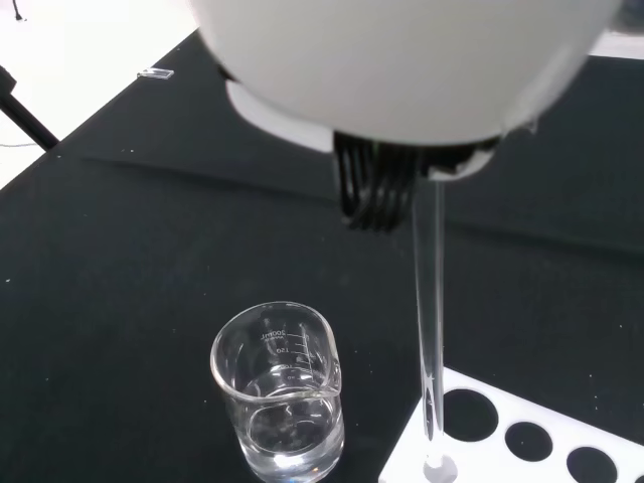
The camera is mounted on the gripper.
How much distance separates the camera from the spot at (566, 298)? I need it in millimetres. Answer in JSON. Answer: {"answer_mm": 463}
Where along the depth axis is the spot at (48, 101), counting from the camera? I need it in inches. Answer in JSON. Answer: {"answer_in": 88.6}
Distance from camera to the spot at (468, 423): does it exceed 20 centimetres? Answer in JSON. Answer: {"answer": true}
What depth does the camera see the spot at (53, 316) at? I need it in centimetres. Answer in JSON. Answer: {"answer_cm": 49.8}
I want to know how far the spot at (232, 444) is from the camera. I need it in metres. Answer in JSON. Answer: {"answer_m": 0.400}
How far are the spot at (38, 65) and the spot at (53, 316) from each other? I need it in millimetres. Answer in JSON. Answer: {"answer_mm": 2318}
